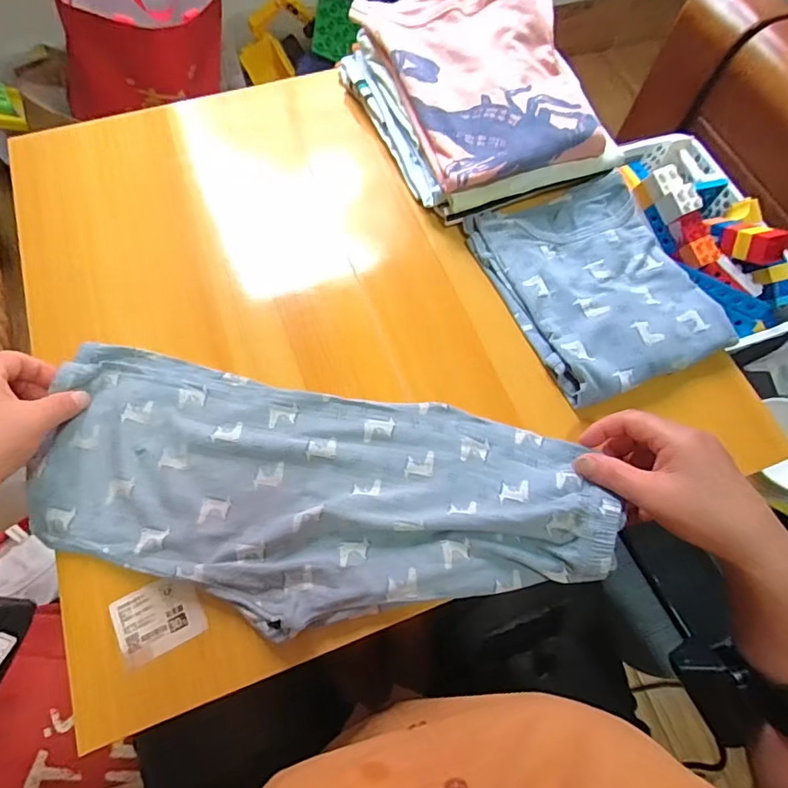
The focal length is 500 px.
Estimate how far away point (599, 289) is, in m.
0.461
